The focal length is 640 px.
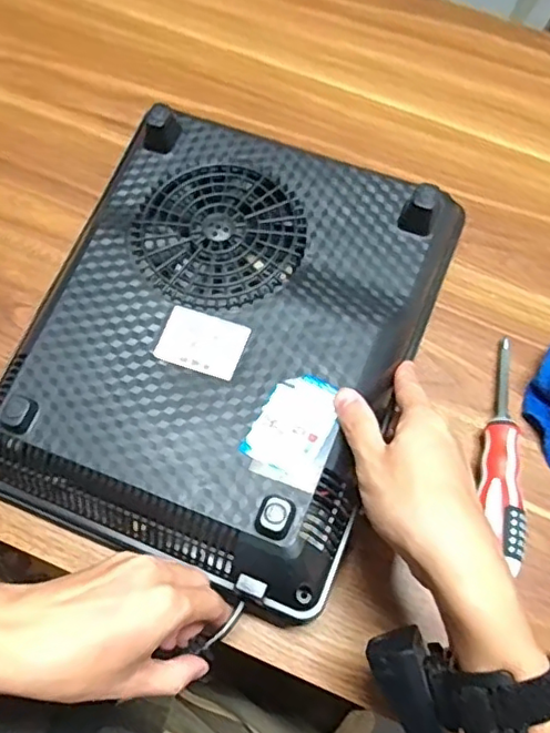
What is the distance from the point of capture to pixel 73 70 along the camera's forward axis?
59.6 cm

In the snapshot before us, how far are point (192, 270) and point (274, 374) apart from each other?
100mm

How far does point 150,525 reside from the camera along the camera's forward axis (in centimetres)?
39.4

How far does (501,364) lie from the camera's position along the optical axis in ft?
1.64

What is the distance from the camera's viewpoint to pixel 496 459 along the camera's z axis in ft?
1.49

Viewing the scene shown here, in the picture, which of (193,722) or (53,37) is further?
(53,37)

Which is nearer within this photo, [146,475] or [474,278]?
[146,475]

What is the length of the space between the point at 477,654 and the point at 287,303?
245 millimetres

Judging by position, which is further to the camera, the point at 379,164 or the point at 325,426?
the point at 379,164

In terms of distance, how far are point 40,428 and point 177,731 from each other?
1.017ft

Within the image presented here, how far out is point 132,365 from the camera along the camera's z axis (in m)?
0.42

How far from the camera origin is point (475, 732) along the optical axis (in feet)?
0.98

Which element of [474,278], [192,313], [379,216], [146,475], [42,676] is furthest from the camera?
[474,278]

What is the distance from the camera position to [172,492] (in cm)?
38.0

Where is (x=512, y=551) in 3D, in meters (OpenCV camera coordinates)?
(0.154, 0.122, 0.417)

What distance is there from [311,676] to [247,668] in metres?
0.19

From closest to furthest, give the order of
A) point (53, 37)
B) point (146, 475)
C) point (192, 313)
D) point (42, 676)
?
point (42, 676) < point (146, 475) < point (192, 313) < point (53, 37)

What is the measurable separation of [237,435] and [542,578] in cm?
23.8

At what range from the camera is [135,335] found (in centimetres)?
42.9

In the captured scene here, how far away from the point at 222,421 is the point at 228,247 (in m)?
0.13

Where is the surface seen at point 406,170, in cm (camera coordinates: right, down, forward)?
(10.9, -16.3, 58.4)

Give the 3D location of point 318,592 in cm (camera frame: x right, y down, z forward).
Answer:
(2.8, 14.3, 39.0)

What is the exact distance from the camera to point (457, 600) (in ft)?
1.02
